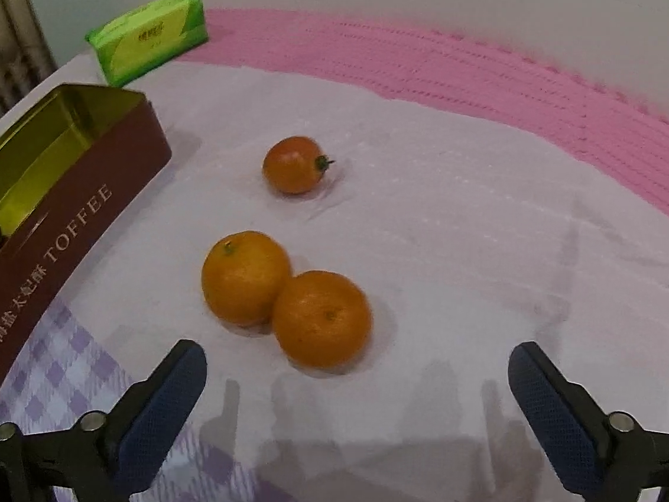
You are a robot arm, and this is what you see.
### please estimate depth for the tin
17.2 cm

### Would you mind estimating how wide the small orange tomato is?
3.5 cm

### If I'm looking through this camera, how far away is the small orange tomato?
18.8 cm

